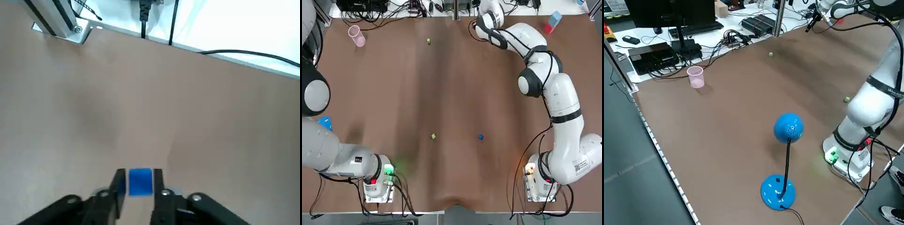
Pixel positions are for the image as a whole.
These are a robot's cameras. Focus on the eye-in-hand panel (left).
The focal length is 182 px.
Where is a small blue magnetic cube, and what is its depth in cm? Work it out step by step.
Position in the image: (139, 181)
Edge pixels: (140, 168), (140, 196)
Span in the image = 196 − 168 = 28 px
Actual span ≈ 2.2 cm
Depth = focal length × actual span / span in the image = 182 × 2.2 / 28 = 14.3 cm
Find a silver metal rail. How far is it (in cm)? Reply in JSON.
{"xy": [57, 21], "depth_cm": 23.3}
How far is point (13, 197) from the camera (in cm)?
21.7
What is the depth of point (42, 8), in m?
0.21
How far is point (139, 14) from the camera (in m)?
0.28
